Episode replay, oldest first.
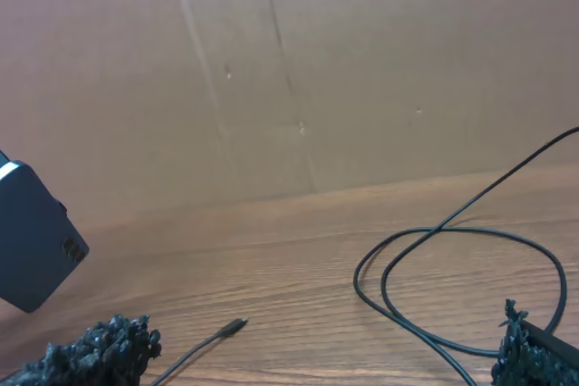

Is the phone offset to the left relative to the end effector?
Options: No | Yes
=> Yes
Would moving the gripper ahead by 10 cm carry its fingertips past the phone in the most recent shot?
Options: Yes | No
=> No
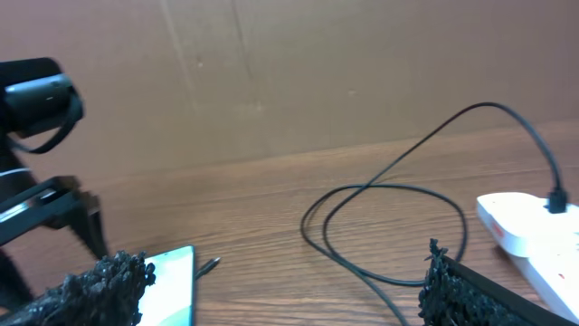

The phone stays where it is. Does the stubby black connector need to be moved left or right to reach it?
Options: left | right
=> left
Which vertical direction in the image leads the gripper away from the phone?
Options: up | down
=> up
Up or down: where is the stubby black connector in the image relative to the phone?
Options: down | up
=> up
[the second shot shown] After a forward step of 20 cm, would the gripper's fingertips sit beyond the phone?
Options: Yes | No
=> Yes
